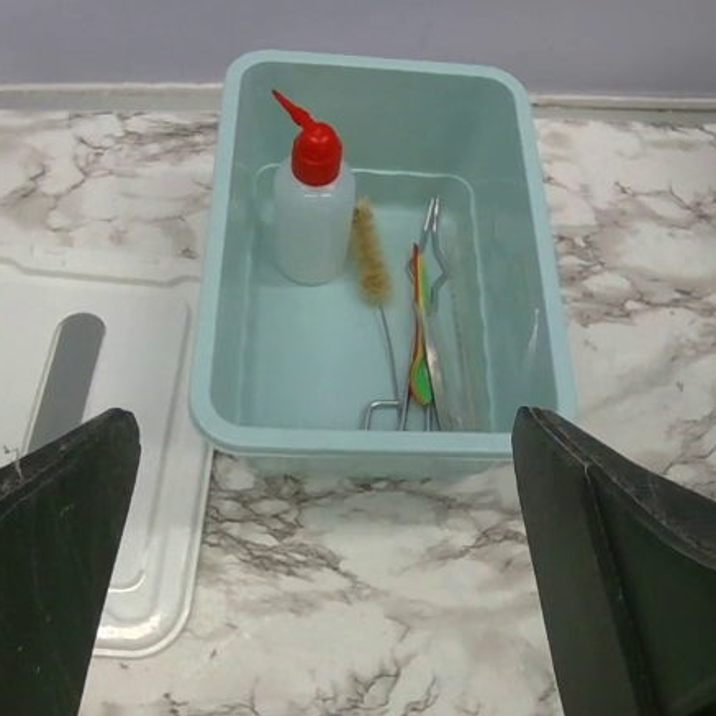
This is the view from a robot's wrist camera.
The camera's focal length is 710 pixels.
Along the approach axis only, how far from the fingertips to the bottle at x=315, y=182?
(a) 44.5 centimeters
(b) 14.9 centimeters
(c) 21.4 centimeters
(d) 30.9 centimeters
d

gap between jaw tips and the brush at x=374, y=277?
(a) 42.9 centimeters
(b) 86.9 centimeters
(c) 176.1 centimeters
a

How far left/right must the TCP travel to sit in line with the bottle at x=315, y=182?
(a) right by 2.3 centimeters
(b) left by 2.3 centimeters
b

